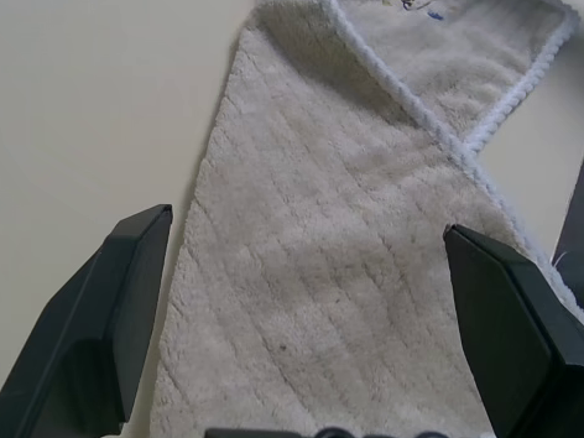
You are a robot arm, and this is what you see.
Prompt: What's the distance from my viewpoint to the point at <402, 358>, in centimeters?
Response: 19 cm

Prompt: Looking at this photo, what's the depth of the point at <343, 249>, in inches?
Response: 8 in

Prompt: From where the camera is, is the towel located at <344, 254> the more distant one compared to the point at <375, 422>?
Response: Yes

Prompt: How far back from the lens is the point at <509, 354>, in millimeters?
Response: 96 mm

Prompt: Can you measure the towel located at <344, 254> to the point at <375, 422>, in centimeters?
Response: 7 cm

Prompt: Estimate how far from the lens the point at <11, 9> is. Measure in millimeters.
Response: 296 mm

